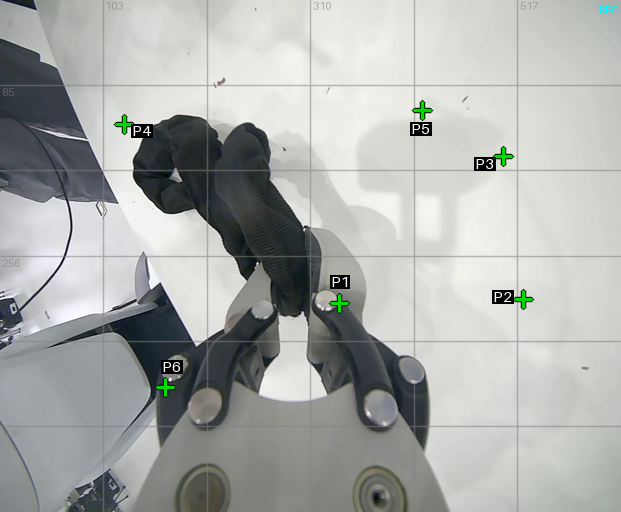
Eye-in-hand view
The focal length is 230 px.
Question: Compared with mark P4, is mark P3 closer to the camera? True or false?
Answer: true

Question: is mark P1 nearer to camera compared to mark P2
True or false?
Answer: true

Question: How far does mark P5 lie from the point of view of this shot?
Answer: 5.0 in

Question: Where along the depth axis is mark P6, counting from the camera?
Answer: 2.6 in

